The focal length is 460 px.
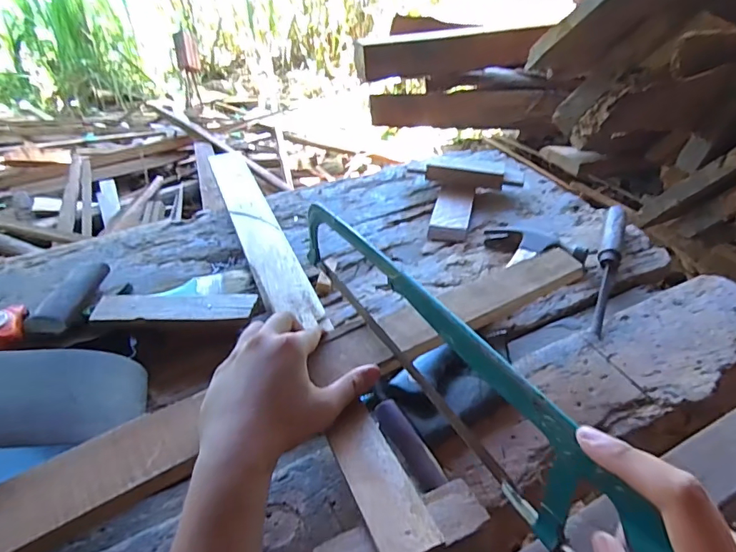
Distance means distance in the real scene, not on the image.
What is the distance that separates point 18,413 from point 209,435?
18.4 centimetres

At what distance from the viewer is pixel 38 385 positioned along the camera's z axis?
1.343 ft

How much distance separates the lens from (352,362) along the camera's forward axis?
417mm

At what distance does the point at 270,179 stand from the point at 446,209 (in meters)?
1.08

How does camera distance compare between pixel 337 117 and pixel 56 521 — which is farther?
pixel 337 117

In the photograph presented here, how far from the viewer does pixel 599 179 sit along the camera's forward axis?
2326 mm

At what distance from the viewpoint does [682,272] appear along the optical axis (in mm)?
1563

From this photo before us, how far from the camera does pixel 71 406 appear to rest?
0.41m

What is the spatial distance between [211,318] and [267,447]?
0.746 feet

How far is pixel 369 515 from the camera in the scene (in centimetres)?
31.0

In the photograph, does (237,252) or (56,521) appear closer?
(56,521)

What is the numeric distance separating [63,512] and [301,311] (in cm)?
27.3

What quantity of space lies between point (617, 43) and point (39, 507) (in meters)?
1.36

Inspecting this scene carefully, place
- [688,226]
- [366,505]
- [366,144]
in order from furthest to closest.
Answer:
[366,144], [688,226], [366,505]

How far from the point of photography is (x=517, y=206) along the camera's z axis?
74.1 cm

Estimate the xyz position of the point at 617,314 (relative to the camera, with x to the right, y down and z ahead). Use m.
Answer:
(0.295, 0.046, 0.547)

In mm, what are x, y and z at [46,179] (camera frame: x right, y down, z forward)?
(-1132, -341, 1633)

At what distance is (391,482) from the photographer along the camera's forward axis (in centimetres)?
32.8

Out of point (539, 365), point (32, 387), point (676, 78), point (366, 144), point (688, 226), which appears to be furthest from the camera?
point (366, 144)

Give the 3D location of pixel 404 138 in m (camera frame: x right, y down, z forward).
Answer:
(0.199, -0.757, 2.551)

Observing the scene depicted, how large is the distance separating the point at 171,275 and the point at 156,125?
62.71 inches

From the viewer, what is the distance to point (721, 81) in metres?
0.95

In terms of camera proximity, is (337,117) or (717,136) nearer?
(717,136)
